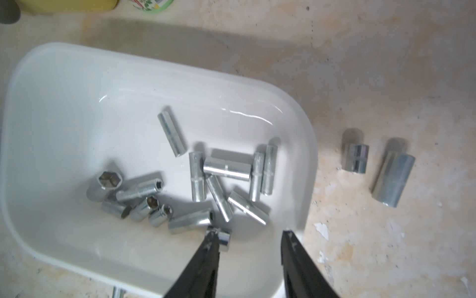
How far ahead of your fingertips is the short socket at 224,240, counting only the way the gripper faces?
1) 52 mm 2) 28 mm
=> 1)
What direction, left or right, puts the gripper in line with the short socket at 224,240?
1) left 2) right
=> 1)
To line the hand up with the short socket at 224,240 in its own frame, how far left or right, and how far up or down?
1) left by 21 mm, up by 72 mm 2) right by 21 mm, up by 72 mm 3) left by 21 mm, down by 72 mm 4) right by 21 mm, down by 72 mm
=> 3)
